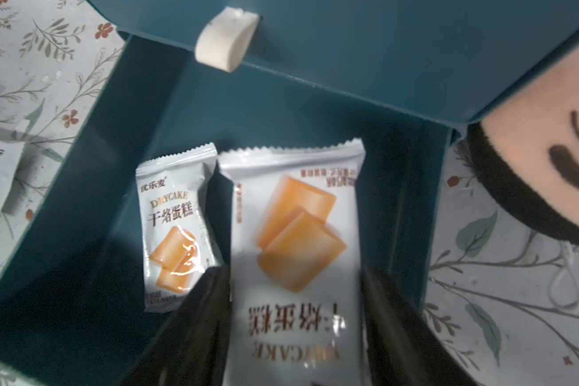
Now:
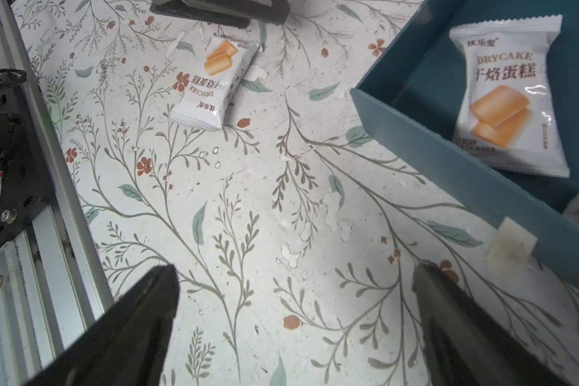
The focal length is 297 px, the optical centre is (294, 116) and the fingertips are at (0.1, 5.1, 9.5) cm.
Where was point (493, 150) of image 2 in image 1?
[175, 297]
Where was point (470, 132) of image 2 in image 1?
[155, 284]
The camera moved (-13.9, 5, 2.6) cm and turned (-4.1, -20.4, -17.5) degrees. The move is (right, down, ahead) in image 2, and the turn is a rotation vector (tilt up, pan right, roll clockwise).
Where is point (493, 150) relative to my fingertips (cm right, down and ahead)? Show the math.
Same point in image 1: (175, 297)
Lens distortion: small
Without the rotation = (175, 297) rotated by (4.1, 20.4, 17.5) degrees = (248, 231)
Parallax in x = 248 - 493 = -245 px
Pixels from centre = 248 - 294 = -46 px
Depth = (focal length * move right - pixels from centre * move ahead) / parallax = (297 * (-13.9) - (-46) * 2.6) / (-245) = (-4128.3 - (-119.6)) / (-245) = -4008.7 / (-245) = 16.4 cm
Right of the camera = (x - centre x) * depth / focal length = (493 - 294) * 16.4 / 297 = 11.0 cm
Down from the camera = (y - centre y) * depth / focal length = (150 - 116) * 16.4 / 297 = 1.9 cm
Offset = (right, down, depth) - fingertips = (11.0, 1.9, 16.4) - (0.1, 5.1, 9.5) = (10.9, -3.2, 6.9) cm
Would closing now pinch that exact spot? no
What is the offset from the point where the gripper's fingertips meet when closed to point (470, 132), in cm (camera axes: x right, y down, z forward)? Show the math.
Same point in image 1: (155, 284)
Lens distortion: small
Without the rotation = (155, 284) rotated by (4.1, 20.4, 17.5) degrees = (237, 213)
Parallax in x = 237 - 470 = -233 px
Pixels from centre = 237 - 294 = -57 px
Depth = (focal length * move right - pixels from centre * move ahead) / parallax = (297 * (-13.9) - (-57) * 2.6) / (-233) = (-4128.3 - (-148.2)) / (-233) = -3980.1 / (-233) = 17.1 cm
Right of the camera = (x - centre x) * depth / focal length = (470 - 294) * 17.1 / 297 = 10.1 cm
Down from the camera = (y - centre y) * depth / focal length = (132 - 116) * 17.1 / 297 = 0.9 cm
Offset = (right, down, depth) - fingertips = (10.1, 0.9, 17.1) - (0.1, 5.1, 9.5) = (10.0, -4.2, 7.6) cm
Would closing now pinch that exact spot? no
